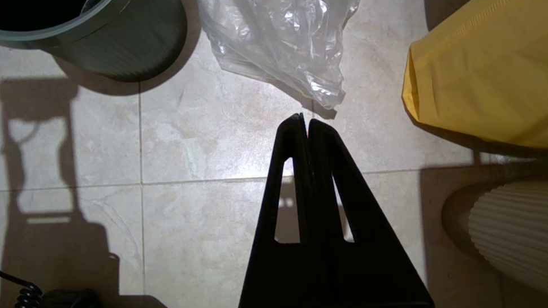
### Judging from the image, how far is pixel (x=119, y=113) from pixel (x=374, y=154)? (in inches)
17.7

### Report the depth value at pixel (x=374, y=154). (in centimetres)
62.8

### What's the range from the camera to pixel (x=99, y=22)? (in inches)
15.1

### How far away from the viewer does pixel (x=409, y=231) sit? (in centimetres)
62.6

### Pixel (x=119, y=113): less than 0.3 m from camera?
No.

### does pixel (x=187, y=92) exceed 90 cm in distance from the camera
No.

